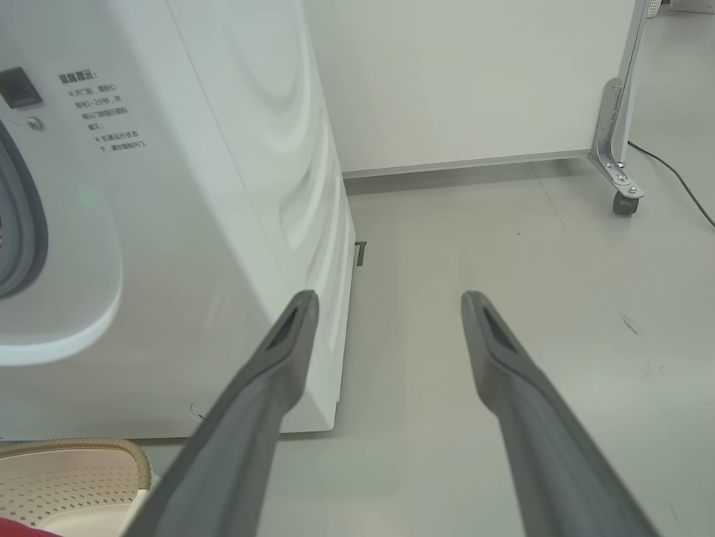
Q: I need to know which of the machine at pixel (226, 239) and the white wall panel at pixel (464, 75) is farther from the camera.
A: The white wall panel
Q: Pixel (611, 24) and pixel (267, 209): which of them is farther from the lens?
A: Pixel (611, 24)
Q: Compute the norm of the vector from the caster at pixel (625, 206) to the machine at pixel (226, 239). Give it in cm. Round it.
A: 77 cm
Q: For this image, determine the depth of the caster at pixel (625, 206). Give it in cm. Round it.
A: 70 cm
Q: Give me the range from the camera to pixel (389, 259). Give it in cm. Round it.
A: 74 cm
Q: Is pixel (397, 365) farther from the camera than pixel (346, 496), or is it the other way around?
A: Pixel (397, 365)
